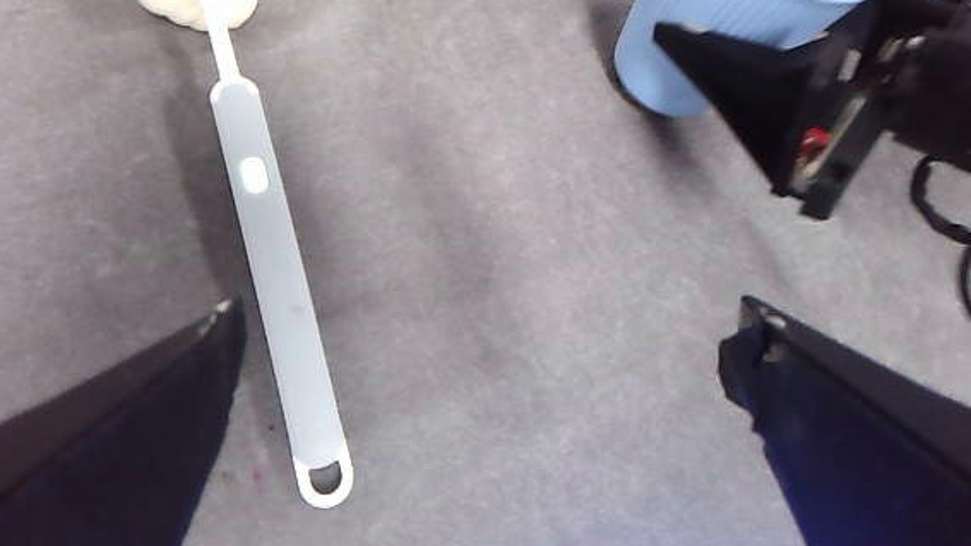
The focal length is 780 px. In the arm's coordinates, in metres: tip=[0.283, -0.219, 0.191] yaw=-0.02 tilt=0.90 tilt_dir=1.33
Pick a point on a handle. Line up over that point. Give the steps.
Handle: at (315, 437)
Spot straight below the gripper: (362, 477)
Error right in the picture ~ -0.018 m
Error up in the picture ~ 0.012 m
Picture right, in the arm's axes = (cos(yaw), sin(yaw)) = (cos(-0.02), sin(-0.02)) = (1.000, -0.020)
Picture up, in the arm's axes = (-sin(yaw), cos(yaw)) = (0.020, 1.000)
Move = error right * picture right + error up * picture up = -0.018 * (1.000, -0.020) + 0.012 * (0.020, 1.000) = (-0.018, 0.012) m
New position = tip + move = (0.283, -0.219) + (-0.018, 0.012) = (0.265, -0.207) m
Distance to move = sqrt((-0.018)**2 + 0.012**2) = 0.022 m
Lined up to begin with (within 0.02 m)? 0.022 >= 0.02, so no
